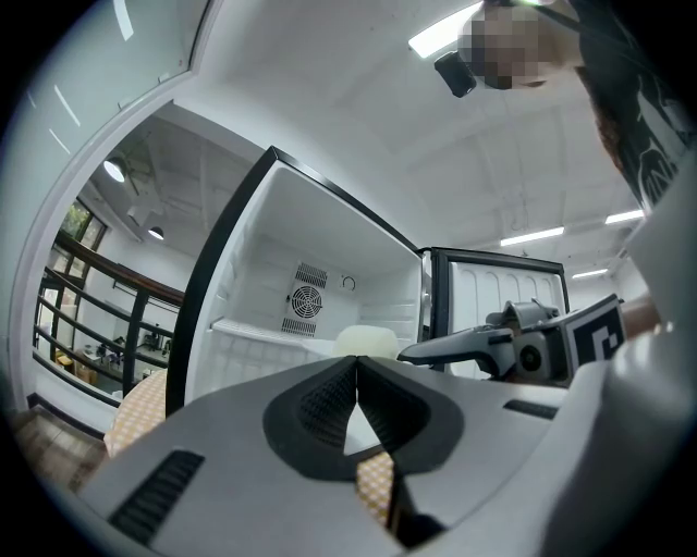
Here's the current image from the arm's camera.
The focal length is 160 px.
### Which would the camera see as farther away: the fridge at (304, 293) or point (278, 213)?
fridge at (304, 293)

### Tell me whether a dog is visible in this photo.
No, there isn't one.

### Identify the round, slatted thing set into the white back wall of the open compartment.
It looks like a fan or vent cover.

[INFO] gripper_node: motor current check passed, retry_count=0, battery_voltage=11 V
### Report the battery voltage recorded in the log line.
The recorded battery voltage is 11 V.

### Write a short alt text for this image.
Wrist view of grippers by an open appliance

